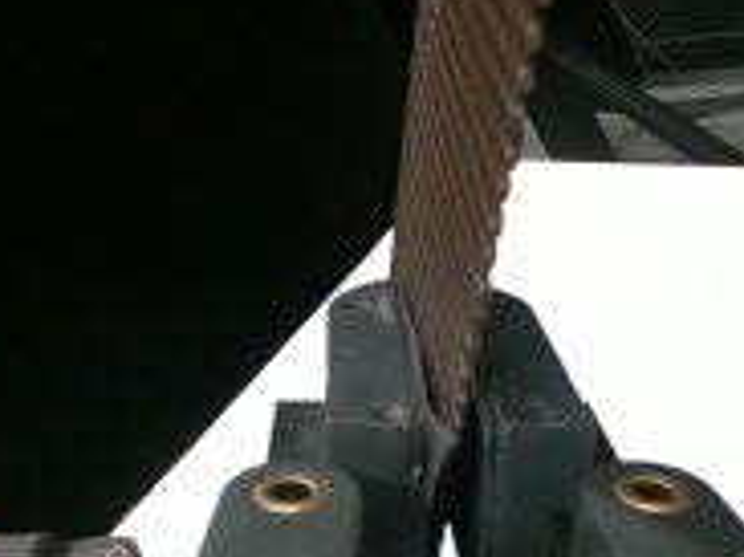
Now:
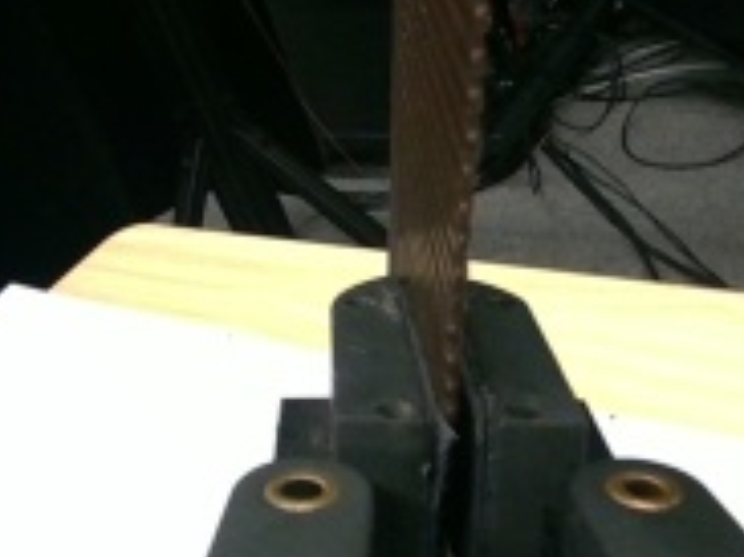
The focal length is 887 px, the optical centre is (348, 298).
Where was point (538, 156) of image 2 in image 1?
out of view
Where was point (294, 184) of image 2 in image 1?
[613, 100]
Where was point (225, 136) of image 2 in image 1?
[540, 58]
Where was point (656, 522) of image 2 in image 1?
on the gripper
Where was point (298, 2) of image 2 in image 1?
out of view
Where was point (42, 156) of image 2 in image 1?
[367, 100]
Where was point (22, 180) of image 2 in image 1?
[351, 126]
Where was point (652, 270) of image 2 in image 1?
out of view
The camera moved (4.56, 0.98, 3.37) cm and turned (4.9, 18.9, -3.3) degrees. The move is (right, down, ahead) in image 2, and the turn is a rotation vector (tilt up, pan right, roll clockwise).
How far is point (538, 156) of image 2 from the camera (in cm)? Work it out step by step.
Same point in image 1: out of view, so can't triangulate
Estimated depth ≈ 170.4 cm
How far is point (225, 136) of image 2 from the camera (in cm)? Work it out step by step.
Same point in image 1: (540, 58)
Lens distortion: small
With the camera's turn undone = (540, 58) rotated by (-4.9, -18.9, 3.3) degrees = (254, 145)
Shift in x = 254 - 225 = 29 px
Pixels from centre = 254 - 348 = -94 px
Depth = (focal length * move right - pixels from centre * move ahead) / shift = (887 * 4.56 - (-94) * 3.37) / 29 = (4044.72 - (-316.78)) / 29 = 4361.5 / 29 = 150.4 cm
